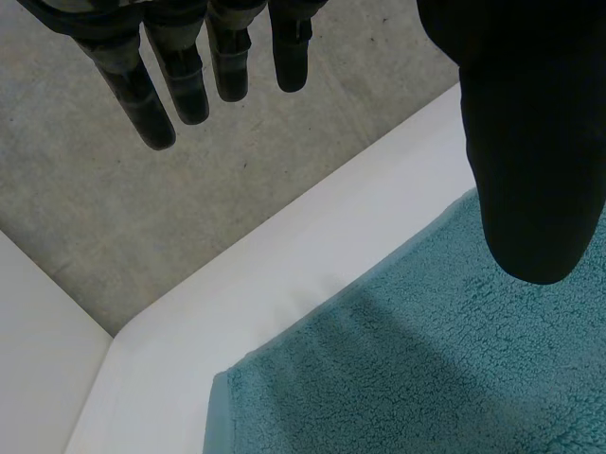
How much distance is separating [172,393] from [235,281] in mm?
183

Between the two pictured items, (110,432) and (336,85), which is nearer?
(110,432)

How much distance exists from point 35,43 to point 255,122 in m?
0.325

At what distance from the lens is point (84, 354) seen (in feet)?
1.741

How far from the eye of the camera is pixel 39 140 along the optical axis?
548 millimetres

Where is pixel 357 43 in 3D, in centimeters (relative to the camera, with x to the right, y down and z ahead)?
(9.3, -32.3, 64.0)

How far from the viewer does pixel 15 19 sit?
0.507m

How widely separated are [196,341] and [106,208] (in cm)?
30.3

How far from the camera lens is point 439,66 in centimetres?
69.0

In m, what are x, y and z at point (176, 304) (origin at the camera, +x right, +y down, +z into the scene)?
(-0.196, 0.114, 0.571)

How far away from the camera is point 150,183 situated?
603 millimetres

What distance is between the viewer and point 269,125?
2.073 feet

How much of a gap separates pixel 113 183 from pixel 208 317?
0.942 feet

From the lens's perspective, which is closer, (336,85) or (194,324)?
(194,324)

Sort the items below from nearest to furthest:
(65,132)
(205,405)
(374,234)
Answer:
(205,405) < (374,234) < (65,132)

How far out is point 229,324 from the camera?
0.422 m

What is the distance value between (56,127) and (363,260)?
496 millimetres

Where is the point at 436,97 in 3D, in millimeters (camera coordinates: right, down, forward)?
(250, -251, 701)

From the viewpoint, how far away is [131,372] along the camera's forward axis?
457 millimetres

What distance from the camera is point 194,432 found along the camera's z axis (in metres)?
0.297

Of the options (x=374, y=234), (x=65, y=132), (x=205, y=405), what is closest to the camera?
(x=205, y=405)

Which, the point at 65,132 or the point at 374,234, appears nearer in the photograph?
the point at 374,234

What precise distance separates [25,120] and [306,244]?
45.0 cm
